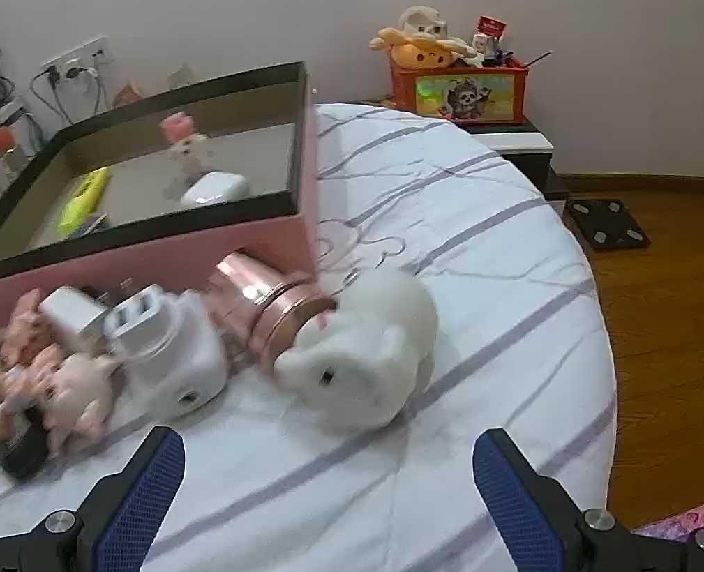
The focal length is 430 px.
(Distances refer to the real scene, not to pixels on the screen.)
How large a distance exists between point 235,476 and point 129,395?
0.080 m

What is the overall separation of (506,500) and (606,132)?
62.54 inches

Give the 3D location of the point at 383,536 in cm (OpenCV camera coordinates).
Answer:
(1.3, 9.1, 13.8)

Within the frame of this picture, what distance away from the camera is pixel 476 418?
0.169m

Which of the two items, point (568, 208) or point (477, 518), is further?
point (568, 208)

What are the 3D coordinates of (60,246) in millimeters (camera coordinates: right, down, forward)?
(-166, -26, 205)

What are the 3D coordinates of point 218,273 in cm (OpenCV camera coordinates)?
(-6.3, -0.7, 19.7)

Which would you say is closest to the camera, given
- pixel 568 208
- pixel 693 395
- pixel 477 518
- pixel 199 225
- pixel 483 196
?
pixel 477 518

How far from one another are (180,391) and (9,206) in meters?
0.285

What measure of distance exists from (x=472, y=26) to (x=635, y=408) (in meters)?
1.088

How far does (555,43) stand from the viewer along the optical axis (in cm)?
105.0

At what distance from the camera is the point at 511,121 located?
3.277 feet

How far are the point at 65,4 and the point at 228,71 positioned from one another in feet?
1.826

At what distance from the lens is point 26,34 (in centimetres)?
84.1

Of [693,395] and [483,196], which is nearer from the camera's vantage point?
[483,196]

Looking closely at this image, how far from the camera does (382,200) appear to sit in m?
0.280

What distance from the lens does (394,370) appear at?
14.4 cm

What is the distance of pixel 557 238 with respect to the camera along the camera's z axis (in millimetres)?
243

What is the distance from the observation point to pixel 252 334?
183 millimetres

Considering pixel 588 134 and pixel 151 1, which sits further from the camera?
pixel 588 134

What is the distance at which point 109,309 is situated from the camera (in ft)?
0.668

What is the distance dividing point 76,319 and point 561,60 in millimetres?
1398

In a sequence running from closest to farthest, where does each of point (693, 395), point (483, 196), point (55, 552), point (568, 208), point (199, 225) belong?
1. point (55, 552)
2. point (199, 225)
3. point (483, 196)
4. point (693, 395)
5. point (568, 208)
